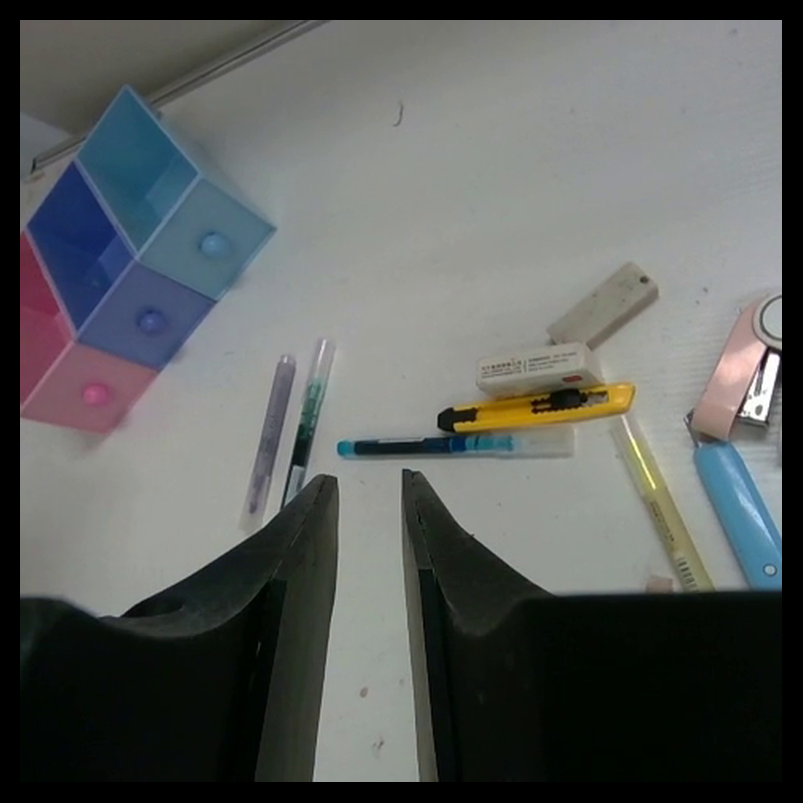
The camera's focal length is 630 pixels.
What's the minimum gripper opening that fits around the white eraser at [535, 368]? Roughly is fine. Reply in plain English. The width of the white eraser at [535, 368] is 21 mm.
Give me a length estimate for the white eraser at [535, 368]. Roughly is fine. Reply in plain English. Measured along its longest side, the white eraser at [535, 368] is about 57 mm.
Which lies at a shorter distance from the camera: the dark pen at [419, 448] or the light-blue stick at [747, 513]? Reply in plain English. Between the light-blue stick at [747, 513] and the dark pen at [419, 448], the nearer to the camera turns out to be the light-blue stick.
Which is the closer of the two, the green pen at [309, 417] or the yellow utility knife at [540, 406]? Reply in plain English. In this photo, of the green pen at [309, 417] and the yellow utility knife at [540, 406], the one closer to the camera is the yellow utility knife.
